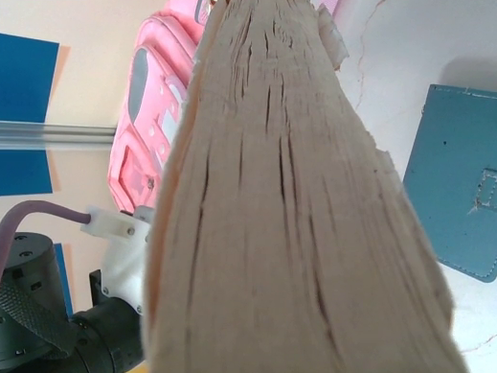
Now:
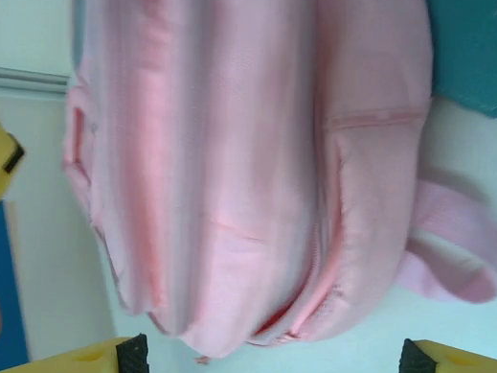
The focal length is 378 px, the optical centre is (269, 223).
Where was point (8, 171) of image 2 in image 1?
moved
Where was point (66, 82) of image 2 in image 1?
[112, 133]
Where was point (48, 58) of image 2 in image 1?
[98, 116]
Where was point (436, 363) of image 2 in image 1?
on the gripper
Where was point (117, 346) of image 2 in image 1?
on the gripper
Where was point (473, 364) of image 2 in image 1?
on the gripper
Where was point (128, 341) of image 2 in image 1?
on the gripper
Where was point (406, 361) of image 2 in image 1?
on the gripper
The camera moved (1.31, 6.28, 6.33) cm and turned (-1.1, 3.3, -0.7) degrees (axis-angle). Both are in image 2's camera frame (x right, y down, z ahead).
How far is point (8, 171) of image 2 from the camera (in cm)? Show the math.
In image 1: it moved, so can't triangulate
Depth ≈ 21.4 cm
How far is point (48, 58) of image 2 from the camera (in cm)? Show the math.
In image 1: (98, 116)
Lens distortion: small
Without the rotation = (98, 116) rotated by (1.1, -3.3, 0.7) degrees = (71, 103)
Shift in y = 103 - 58 = 45 px
Pixels from centre = 103 - 223 = -120 px
Depth = (focal length * move down - pixels from centre * move ahead) / shift = (378 * 6.28 - (-120) * 6.33) / 45 = (2373.84 - (-759.6)) / 45 = 3133.44 / 45 = 69.6 cm
